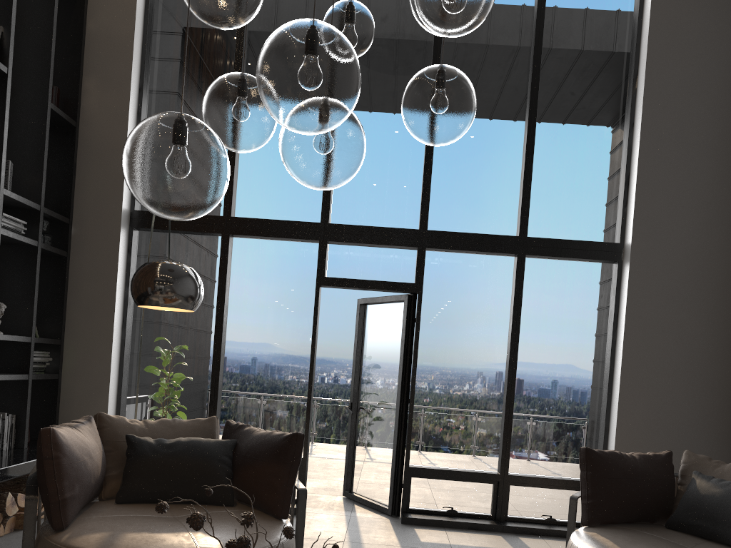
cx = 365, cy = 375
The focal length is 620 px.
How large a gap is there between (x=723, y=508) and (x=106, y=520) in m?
3.47

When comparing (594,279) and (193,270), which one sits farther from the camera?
(594,279)

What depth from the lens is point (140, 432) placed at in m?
3.88

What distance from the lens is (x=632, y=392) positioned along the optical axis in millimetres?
5176

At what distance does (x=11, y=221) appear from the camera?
463cm

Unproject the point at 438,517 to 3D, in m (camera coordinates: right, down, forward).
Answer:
(0.63, 1.22, 5.35)

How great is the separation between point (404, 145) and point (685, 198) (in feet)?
7.83

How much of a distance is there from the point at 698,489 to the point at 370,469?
2.86m

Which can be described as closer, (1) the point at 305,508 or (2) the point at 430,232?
(1) the point at 305,508

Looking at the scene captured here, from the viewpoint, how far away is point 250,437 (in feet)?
12.7

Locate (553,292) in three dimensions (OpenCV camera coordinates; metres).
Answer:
(1.64, -0.73, 5.45)

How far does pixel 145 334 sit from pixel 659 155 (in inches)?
183

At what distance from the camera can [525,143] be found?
537 cm

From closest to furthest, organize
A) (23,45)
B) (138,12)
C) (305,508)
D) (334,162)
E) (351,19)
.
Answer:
(334,162) → (351,19) → (305,508) → (23,45) → (138,12)

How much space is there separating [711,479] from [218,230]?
424 centimetres

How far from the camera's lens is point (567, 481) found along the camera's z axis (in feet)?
17.6

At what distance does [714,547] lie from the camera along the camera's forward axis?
3619mm

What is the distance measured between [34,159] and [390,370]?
3346 mm

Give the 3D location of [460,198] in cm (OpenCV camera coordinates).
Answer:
(83, -155, 548)

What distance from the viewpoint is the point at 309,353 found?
218 inches

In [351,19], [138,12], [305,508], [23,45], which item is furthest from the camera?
[138,12]

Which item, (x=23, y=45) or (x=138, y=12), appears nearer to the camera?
(x=23, y=45)

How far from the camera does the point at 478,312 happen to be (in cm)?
548
